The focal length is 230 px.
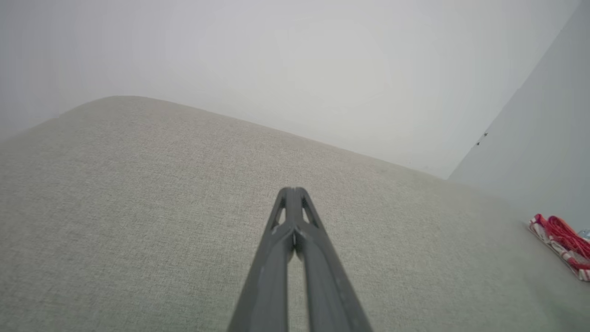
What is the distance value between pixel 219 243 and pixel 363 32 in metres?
0.588

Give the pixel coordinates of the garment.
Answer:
(560, 244)

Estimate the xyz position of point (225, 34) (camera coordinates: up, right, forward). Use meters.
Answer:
(0.299, -0.174, 0.559)

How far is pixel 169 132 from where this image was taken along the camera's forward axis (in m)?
0.365

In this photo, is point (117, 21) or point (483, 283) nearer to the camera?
point (483, 283)

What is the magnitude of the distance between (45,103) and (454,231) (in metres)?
1.012

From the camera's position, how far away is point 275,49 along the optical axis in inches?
23.00

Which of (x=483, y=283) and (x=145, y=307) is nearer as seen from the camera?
(x=145, y=307)

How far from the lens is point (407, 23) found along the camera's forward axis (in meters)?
0.573

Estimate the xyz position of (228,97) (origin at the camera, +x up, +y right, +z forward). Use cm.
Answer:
(16.2, -18.9, 63.5)

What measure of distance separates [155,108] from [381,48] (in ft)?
1.835

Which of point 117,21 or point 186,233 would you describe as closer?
point 186,233

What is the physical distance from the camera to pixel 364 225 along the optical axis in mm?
300

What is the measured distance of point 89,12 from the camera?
505mm

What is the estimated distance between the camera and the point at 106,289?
0.163 meters

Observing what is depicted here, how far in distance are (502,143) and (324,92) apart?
0.637m

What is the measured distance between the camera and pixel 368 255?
262 millimetres

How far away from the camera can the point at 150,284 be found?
0.175 meters
